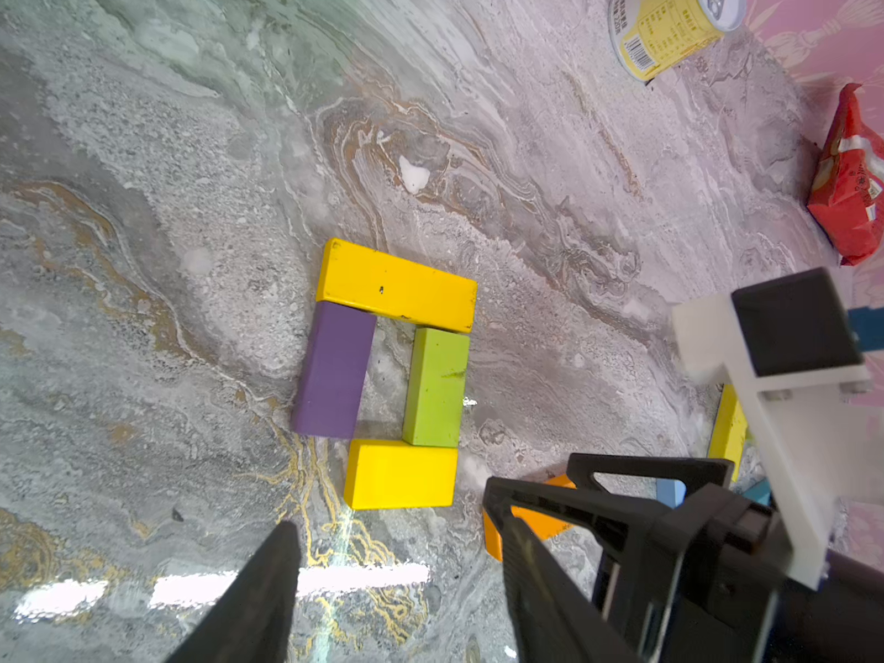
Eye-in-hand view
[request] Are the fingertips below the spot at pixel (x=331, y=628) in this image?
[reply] No.
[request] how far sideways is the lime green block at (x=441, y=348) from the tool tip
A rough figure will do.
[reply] About 0.02 m right.
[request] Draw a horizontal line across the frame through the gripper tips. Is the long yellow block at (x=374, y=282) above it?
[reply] Yes.
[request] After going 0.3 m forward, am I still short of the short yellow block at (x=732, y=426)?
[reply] No.
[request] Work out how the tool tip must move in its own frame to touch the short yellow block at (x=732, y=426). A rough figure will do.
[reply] Shift 0.32 m right, 0.15 m down and 0.21 m forward.
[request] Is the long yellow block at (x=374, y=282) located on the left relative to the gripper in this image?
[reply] Yes.
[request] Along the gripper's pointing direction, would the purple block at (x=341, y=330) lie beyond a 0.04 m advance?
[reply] Yes.
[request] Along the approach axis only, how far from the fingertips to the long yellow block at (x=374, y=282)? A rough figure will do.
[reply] Still 0.12 m.
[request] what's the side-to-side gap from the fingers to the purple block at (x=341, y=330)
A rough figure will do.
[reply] Something like 0.03 m left.
